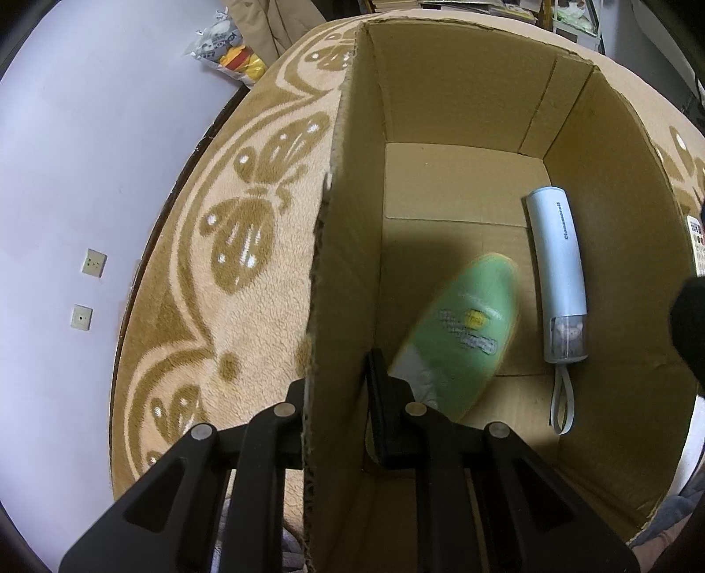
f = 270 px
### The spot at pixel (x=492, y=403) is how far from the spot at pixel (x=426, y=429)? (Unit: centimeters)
Close to 10.4 cm.

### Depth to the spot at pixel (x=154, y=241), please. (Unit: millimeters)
875 mm from the camera.

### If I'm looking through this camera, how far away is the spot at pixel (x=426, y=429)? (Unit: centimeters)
6.7 cm, roughly.

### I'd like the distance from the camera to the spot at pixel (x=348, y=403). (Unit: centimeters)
Close to 9.4 cm.

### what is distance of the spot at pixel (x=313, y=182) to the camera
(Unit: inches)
It's roughly 8.7 in from the lens.

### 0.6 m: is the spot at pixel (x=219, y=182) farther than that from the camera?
Nope.

